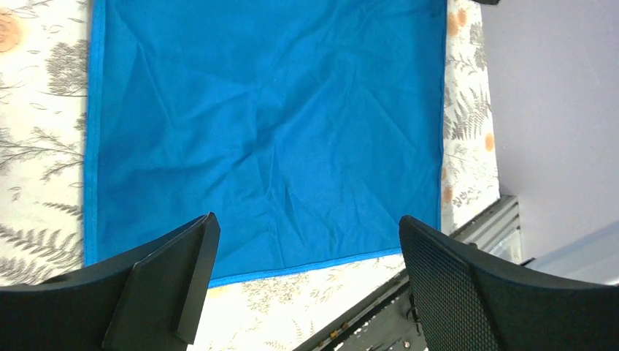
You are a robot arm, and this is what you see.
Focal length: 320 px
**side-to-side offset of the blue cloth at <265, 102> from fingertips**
left 0.045 m

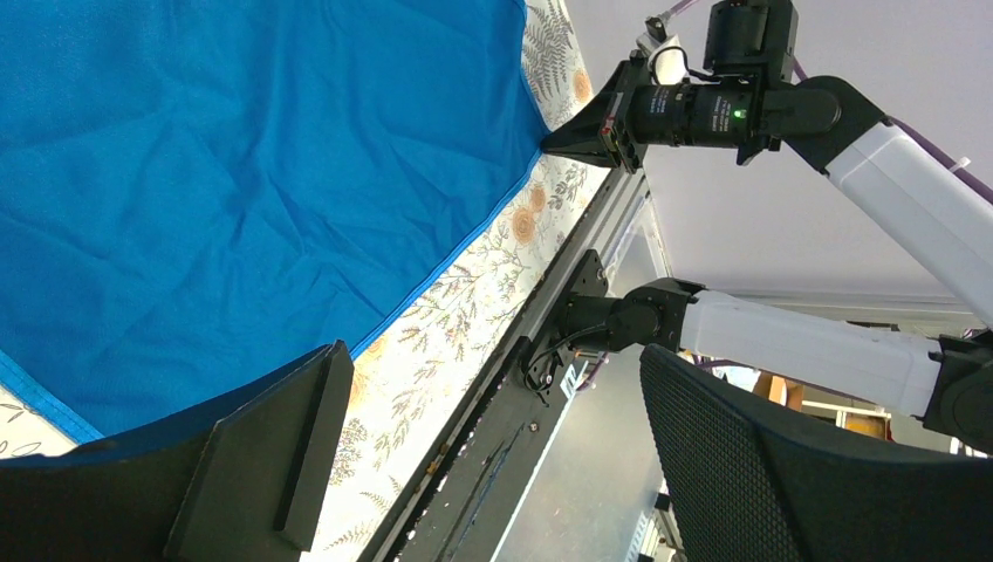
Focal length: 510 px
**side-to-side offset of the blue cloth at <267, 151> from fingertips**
left 0.142 m

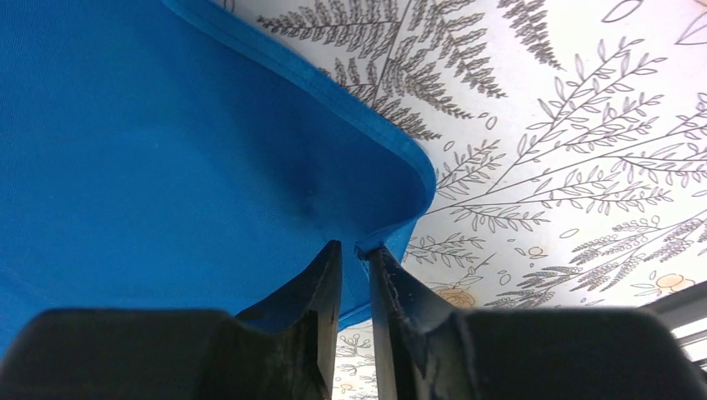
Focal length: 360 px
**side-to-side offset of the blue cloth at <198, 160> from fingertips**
left 0.066 m

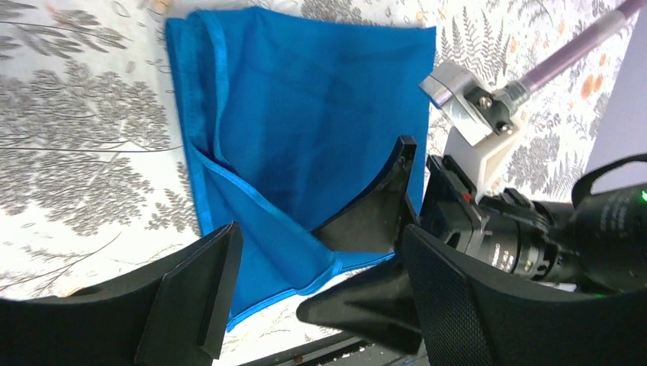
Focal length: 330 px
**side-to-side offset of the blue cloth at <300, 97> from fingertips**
left 0.018 m

